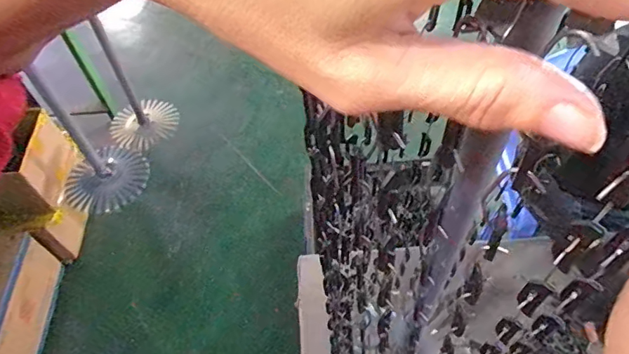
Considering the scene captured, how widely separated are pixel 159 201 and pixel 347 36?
180.8 centimetres

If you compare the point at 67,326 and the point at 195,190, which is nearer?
the point at 67,326

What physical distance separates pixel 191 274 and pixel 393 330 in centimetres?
114.0

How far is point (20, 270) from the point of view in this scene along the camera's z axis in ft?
4.726

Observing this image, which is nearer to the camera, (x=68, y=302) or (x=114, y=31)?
(x=68, y=302)

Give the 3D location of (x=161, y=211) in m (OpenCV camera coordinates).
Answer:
(-0.576, 0.130, 1.788)

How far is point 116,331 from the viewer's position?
1.617 metres

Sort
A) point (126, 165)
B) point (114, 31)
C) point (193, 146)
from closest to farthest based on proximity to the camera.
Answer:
point (126, 165) < point (193, 146) < point (114, 31)

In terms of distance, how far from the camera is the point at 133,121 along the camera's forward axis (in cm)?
154.0

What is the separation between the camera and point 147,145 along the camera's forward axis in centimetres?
148.4

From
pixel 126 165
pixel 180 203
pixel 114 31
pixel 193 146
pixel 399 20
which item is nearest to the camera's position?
pixel 399 20

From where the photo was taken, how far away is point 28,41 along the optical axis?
191mm

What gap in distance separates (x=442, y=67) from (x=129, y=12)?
2693mm

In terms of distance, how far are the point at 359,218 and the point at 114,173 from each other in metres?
0.756

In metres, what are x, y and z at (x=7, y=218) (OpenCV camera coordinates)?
(-0.908, 0.123, 1.408)

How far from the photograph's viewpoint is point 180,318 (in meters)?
1.667

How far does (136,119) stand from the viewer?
60.60 inches

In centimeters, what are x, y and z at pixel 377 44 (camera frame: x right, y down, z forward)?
(1.3, -2.8, 10.2)

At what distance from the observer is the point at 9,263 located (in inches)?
55.98

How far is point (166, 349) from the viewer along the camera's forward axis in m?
1.610

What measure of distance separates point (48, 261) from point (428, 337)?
1277mm

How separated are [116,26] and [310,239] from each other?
2.235 meters
